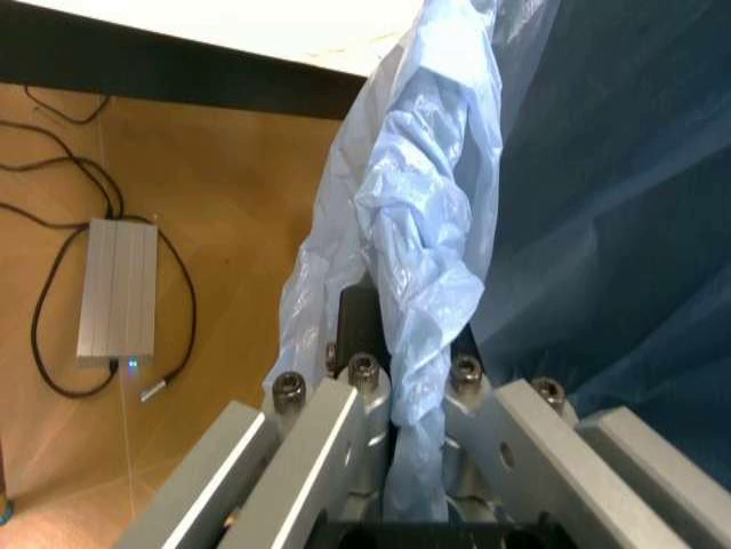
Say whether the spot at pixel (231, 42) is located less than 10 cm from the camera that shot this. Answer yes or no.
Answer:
no
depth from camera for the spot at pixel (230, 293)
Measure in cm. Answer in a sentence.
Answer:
The spot at pixel (230, 293) has a depth from the camera of 95.0 cm.
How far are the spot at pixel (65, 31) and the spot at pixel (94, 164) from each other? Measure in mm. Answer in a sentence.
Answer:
The distance of the spot at pixel (65, 31) from the spot at pixel (94, 164) is about 923 mm.
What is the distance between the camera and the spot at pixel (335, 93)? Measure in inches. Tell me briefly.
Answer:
The spot at pixel (335, 93) sits 9.5 in from the camera.
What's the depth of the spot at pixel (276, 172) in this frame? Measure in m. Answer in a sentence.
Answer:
The camera is separated from the spot at pixel (276, 172) by 1.176 m.
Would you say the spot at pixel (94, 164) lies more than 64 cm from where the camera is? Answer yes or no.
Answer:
yes
